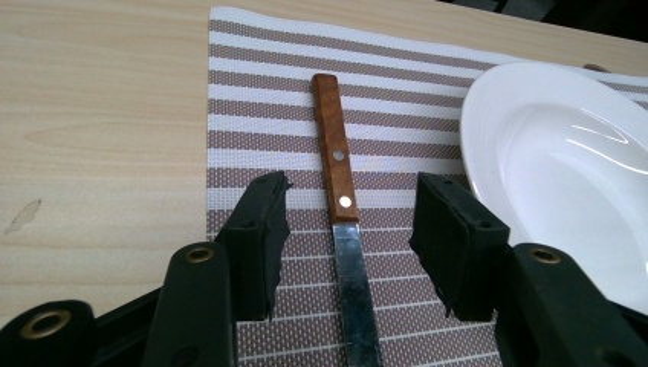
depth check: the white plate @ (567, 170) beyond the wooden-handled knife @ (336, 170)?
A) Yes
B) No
A)
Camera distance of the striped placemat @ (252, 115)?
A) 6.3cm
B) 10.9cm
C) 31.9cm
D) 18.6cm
D)
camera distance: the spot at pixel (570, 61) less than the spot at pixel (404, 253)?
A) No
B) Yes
A)
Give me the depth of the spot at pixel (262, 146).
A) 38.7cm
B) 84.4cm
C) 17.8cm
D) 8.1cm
C)
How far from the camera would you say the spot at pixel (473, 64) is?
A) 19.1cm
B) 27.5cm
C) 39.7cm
B)
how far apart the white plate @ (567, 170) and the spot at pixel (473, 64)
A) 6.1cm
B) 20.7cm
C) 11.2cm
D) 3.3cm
C)
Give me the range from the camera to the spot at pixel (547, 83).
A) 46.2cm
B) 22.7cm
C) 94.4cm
B)
